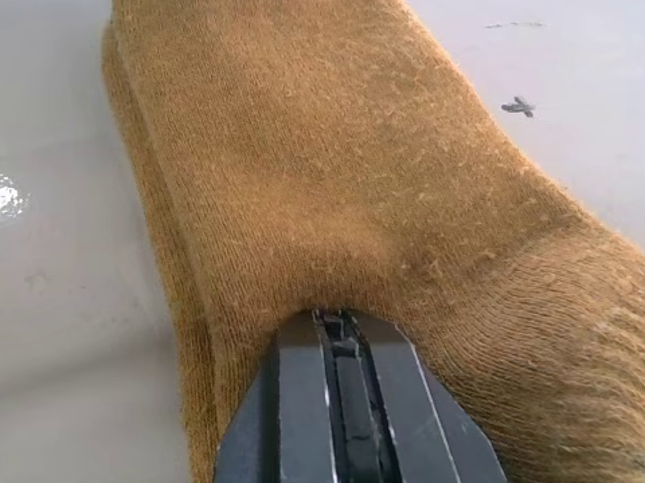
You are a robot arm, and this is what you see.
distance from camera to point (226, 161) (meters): 0.109
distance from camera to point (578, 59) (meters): 0.173
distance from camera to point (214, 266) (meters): 0.095
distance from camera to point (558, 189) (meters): 0.115
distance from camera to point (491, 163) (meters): 0.115
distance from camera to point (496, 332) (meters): 0.093
